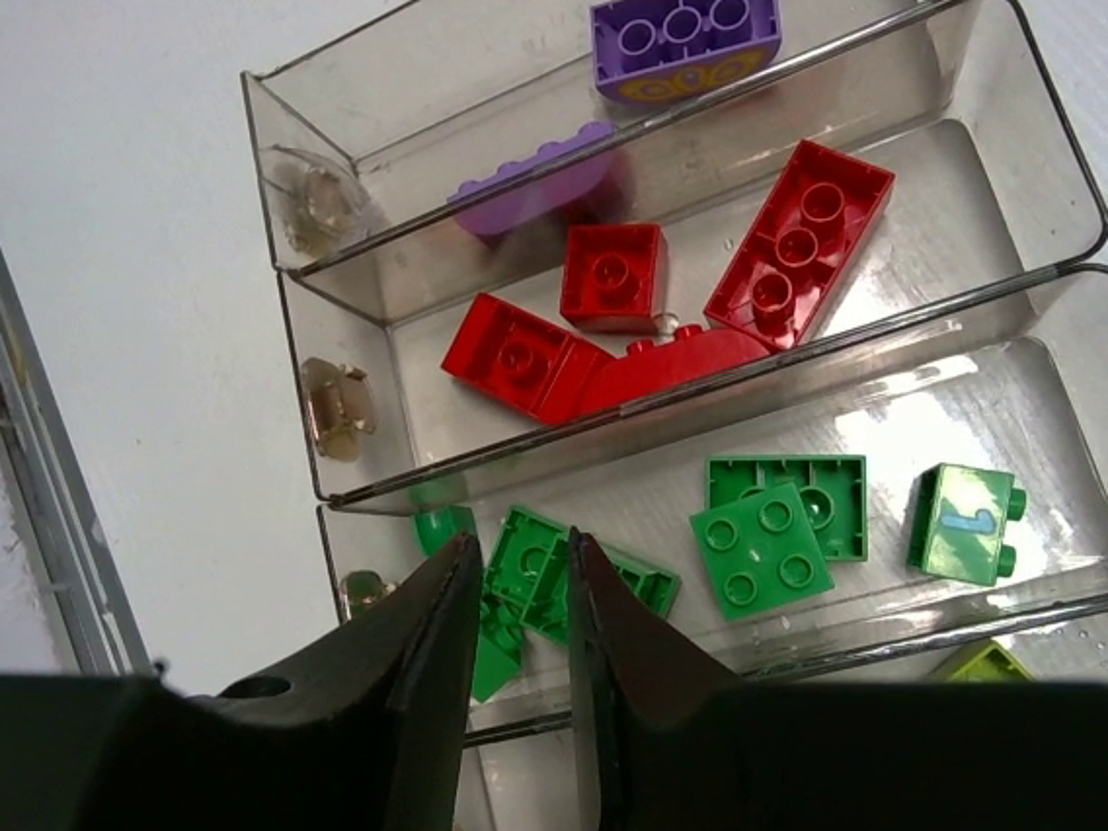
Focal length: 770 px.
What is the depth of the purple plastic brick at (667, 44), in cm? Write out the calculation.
Real size: about 6.5 cm
Endpoints: (593, 49), (780, 37)
Apparent size = sqrt((780 - 593)^2 + (49 - 37)^2) = 187 px
Distance = focal length * real size / apparent size = 770 * 6.5 / 187 = 26.8 cm
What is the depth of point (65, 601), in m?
0.36
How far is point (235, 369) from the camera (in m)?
0.34
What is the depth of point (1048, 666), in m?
0.23
